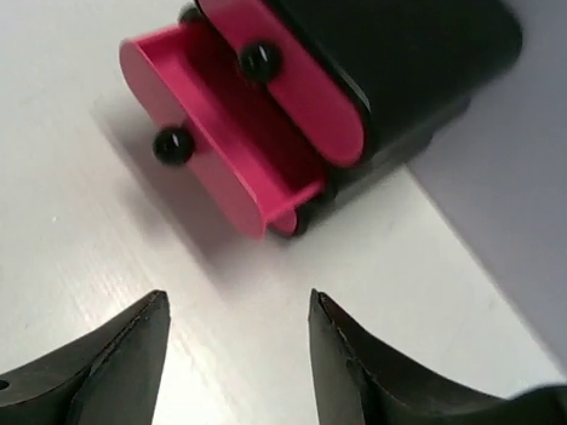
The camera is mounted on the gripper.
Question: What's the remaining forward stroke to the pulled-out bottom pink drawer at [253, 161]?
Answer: Roughly 8in.

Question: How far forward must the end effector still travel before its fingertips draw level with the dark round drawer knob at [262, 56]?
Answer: Roughly 8in ahead of the tips.

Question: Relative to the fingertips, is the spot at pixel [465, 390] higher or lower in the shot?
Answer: In the shot, the spot at pixel [465, 390] appears lower than the fingertips.

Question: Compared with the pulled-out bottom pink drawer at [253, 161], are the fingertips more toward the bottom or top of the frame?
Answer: The fingertips are closer to the bottom edge than the pulled-out bottom pink drawer at [253, 161].

